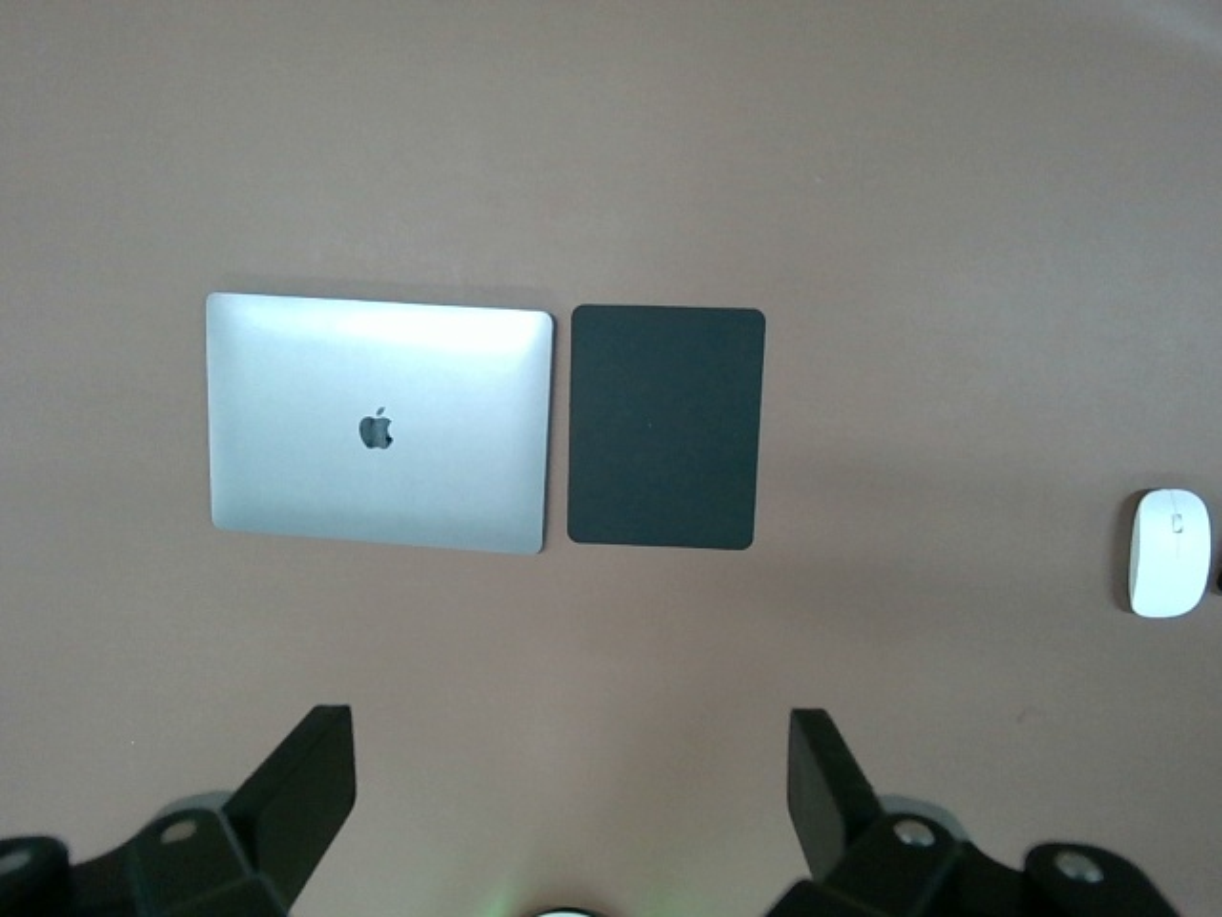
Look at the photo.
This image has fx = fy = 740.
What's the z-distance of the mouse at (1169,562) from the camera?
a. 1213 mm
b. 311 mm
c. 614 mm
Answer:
c
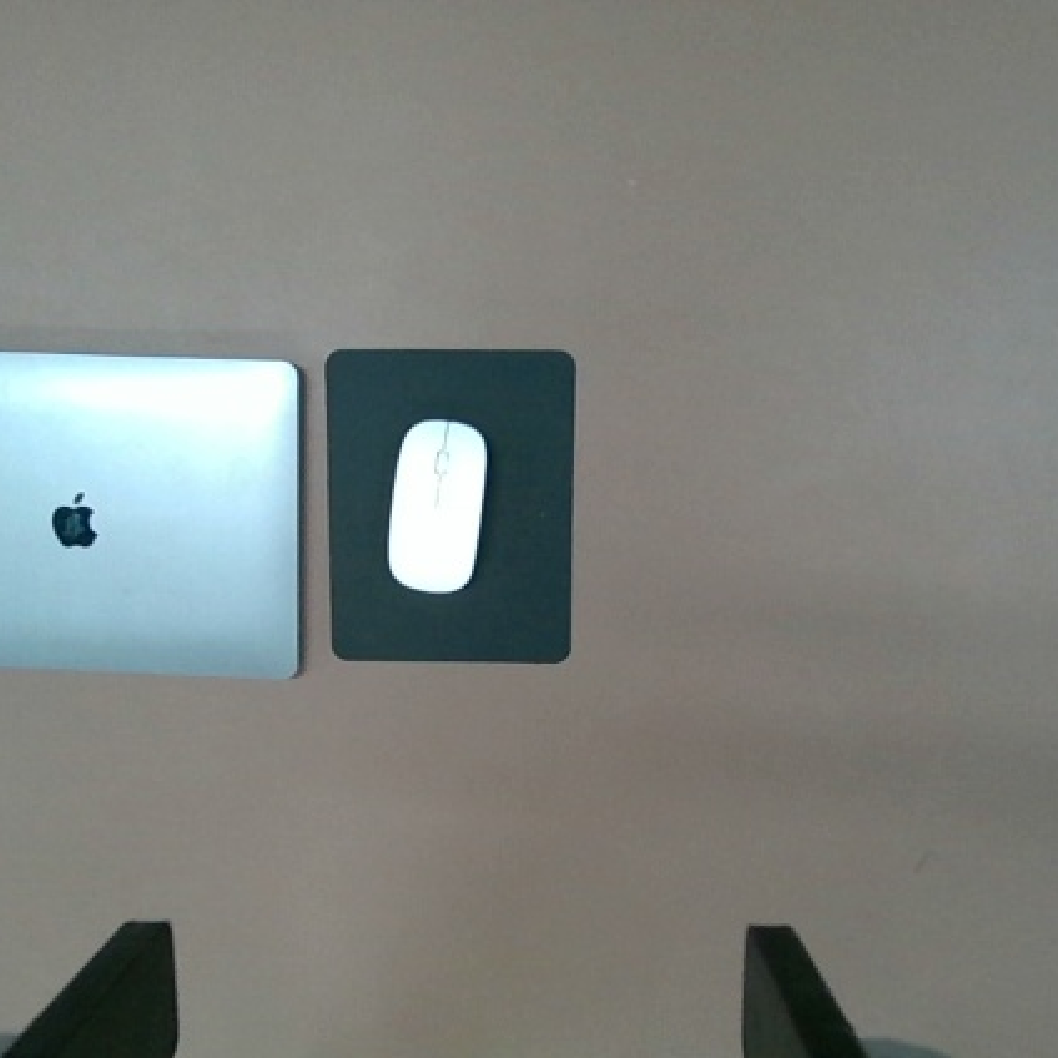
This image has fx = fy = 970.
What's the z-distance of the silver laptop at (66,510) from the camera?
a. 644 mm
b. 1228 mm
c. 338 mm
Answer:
a
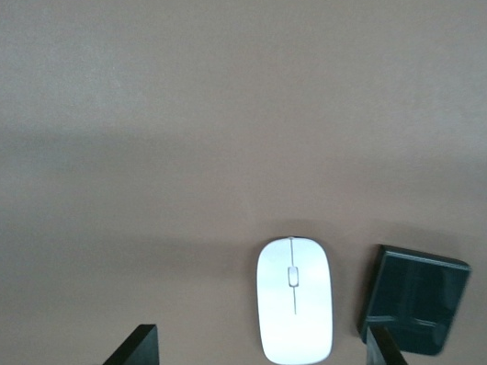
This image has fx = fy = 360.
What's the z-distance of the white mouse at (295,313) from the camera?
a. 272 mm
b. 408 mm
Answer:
a
